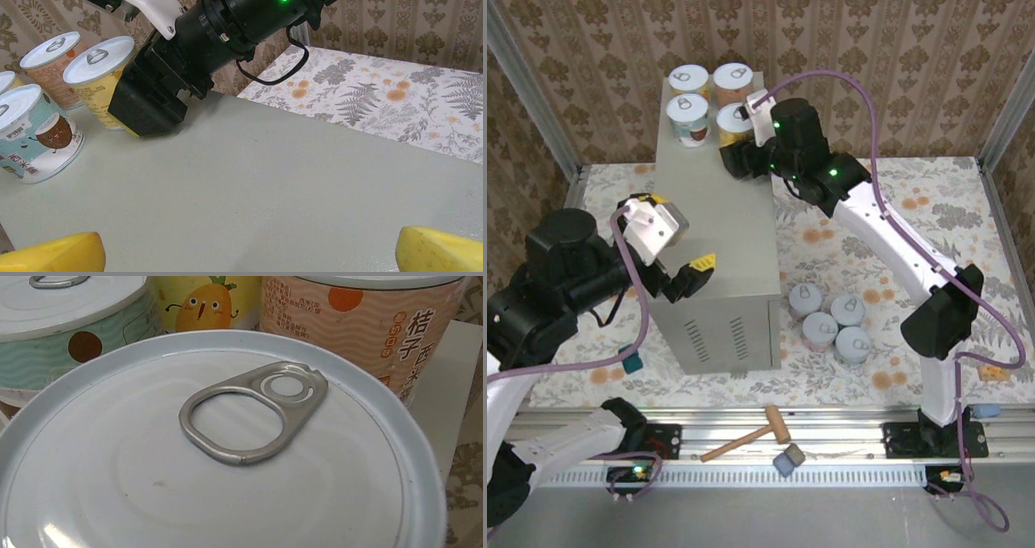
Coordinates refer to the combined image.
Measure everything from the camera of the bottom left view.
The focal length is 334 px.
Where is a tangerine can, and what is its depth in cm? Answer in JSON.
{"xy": [364, 313], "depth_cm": 10.4}
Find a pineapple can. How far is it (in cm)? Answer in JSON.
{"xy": [198, 288], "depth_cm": 14.7}
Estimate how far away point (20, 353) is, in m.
0.09
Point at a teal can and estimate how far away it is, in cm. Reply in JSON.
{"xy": [40, 322], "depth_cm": 9.4}
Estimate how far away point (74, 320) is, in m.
0.09
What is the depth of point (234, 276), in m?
0.15
